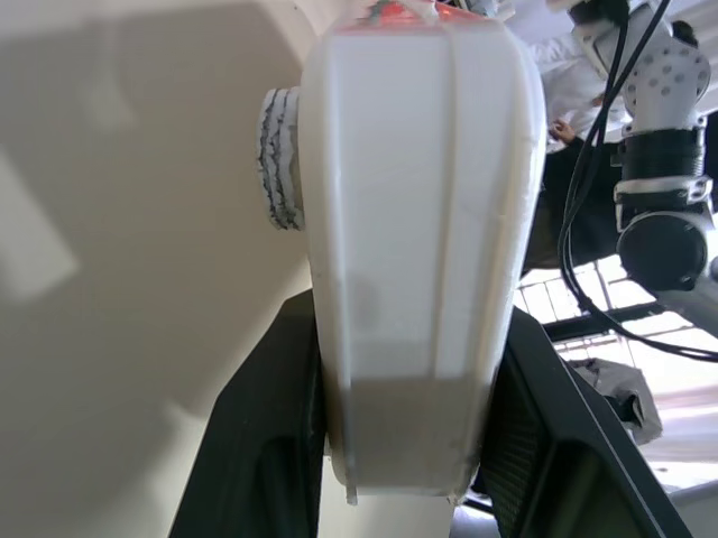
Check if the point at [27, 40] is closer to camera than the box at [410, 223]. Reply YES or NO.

NO.

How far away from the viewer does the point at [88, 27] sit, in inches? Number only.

4.0

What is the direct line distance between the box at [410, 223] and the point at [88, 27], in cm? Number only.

9.5

